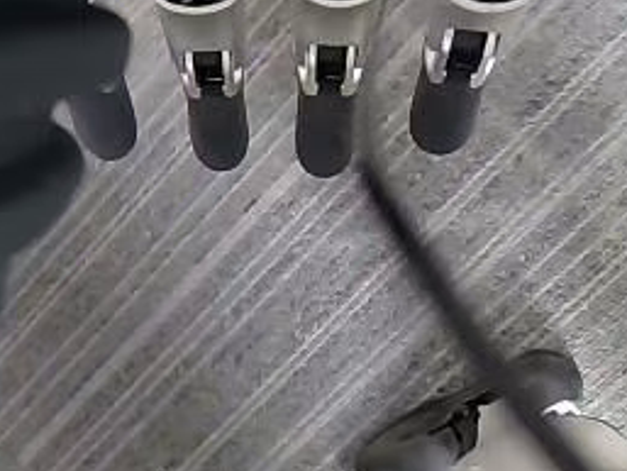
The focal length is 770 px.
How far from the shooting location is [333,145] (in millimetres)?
216

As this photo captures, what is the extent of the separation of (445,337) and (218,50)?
1.374 feet

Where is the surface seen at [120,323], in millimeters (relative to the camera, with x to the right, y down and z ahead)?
(-153, 71, 596)

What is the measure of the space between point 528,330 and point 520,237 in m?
0.065

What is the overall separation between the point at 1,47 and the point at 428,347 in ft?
1.704

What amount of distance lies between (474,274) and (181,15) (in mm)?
429

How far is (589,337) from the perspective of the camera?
1.766 feet

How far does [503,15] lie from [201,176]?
17.32 inches

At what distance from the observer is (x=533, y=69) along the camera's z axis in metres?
0.535

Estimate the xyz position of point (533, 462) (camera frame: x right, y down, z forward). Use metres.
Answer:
(0.091, 0.095, 0.328)

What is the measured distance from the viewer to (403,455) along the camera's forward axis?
0.537m

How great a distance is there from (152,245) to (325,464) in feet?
0.697

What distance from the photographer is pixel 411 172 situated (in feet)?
1.811

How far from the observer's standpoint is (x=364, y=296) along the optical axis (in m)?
0.562

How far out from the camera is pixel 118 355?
59.8 cm

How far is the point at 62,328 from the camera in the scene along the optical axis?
60.5cm

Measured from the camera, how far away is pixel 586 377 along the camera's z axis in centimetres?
54.0

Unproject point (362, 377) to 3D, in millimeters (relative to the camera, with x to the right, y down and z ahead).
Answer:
(35, 105, 565)
